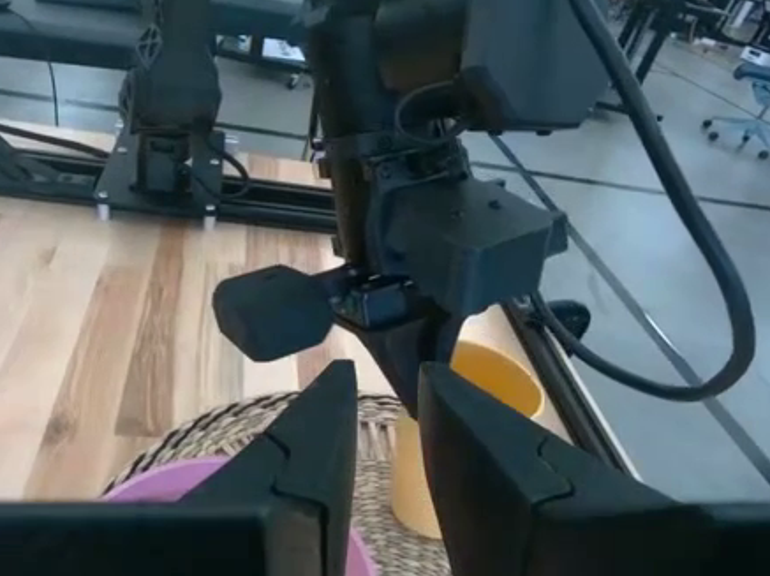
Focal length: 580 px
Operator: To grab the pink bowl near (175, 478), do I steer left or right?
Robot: Left for the pink bowl near (175, 478).
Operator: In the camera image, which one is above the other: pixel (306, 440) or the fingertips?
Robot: In the camera image, the fingertips are above pixel (306, 440).
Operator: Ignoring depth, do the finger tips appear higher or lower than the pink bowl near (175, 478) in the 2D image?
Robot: The finger tips are higher in the 2D image.
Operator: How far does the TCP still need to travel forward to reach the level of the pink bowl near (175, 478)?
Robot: 0.135 meters along the approach axis.
